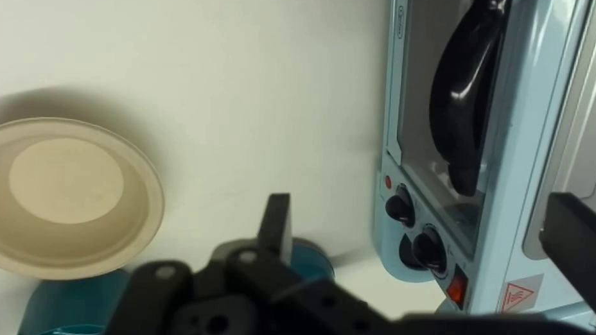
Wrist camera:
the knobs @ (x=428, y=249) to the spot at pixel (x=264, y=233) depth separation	24.0 cm
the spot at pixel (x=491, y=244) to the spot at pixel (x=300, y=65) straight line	21.8 cm
